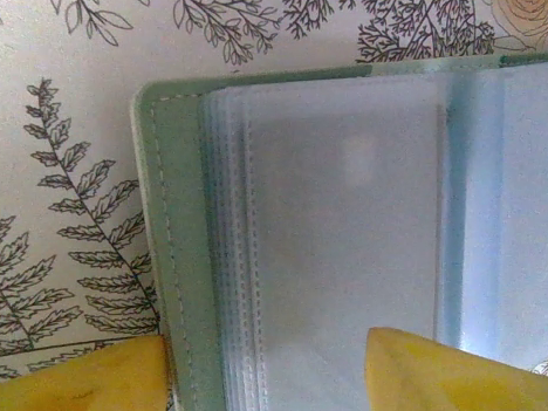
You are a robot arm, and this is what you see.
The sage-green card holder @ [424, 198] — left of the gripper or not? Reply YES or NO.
NO.
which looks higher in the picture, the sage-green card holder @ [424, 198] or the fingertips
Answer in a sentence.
In the picture, the sage-green card holder @ [424, 198] appears higher than the fingertips.
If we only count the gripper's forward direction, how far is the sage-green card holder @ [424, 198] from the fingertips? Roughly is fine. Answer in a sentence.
Counting only the direction the gripper points, the sage-green card holder @ [424, 198] is ahead of the jaw tips by 3 centimetres.
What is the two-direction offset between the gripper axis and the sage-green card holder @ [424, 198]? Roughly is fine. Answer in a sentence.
The alignment correction needed for the sage-green card holder @ [424, 198] in the gripper's frame is 4 centimetres to the right and 2 centimetres up.
